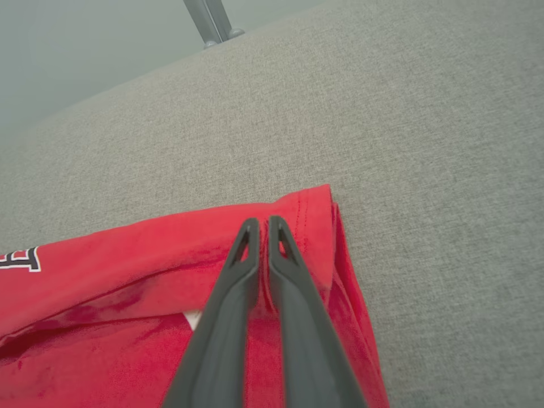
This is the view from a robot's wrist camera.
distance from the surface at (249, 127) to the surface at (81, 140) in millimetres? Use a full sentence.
Taking depth into account, the surface at (249, 127) and the surface at (81, 140) are 208 millimeters apart.
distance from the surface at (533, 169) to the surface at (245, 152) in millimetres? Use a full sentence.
Taking depth into account, the surface at (533, 169) and the surface at (245, 152) are 174 millimeters apart.
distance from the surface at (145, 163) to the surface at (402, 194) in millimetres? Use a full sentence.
Taking depth into account, the surface at (145, 163) and the surface at (402, 194) are 203 millimeters apart.
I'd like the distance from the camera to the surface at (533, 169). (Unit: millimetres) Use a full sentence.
The distance between the lens and the surface at (533, 169) is 156 millimeters.
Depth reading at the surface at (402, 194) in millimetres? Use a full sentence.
The surface at (402, 194) sits 165 millimeters from the camera.
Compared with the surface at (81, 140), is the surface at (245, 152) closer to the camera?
yes
